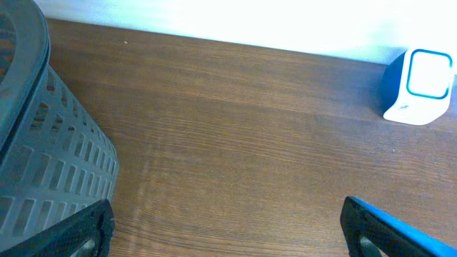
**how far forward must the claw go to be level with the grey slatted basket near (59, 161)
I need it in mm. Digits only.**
114

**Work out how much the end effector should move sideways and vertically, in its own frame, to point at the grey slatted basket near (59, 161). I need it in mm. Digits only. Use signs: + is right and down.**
(-163, 54)

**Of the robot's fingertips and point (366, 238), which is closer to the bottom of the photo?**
point (366, 238)

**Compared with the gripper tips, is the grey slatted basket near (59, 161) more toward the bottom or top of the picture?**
top

